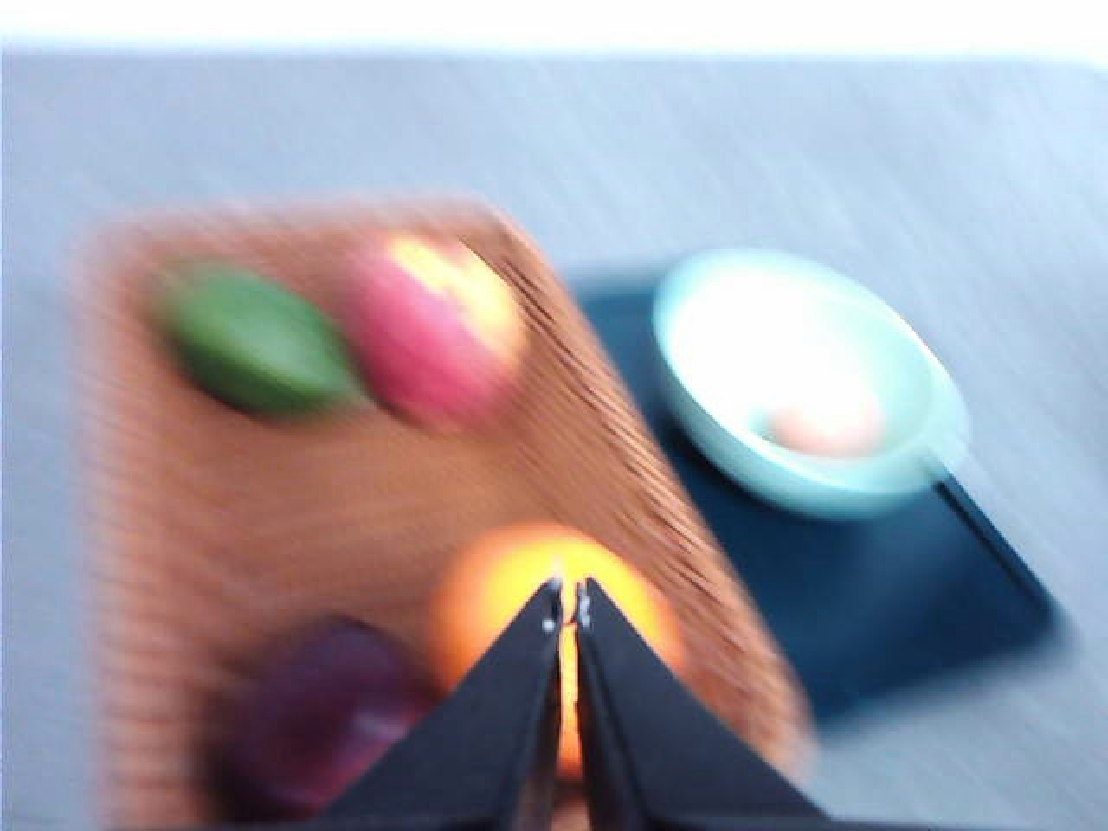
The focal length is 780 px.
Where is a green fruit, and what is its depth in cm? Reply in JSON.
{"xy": [255, 345], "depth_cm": 32.1}
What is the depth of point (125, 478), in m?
0.264
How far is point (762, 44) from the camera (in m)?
0.777
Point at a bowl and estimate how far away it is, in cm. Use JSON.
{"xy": [755, 328], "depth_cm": 43.2}
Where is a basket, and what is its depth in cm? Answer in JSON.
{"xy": [239, 527], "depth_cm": 31.8}
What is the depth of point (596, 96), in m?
0.644
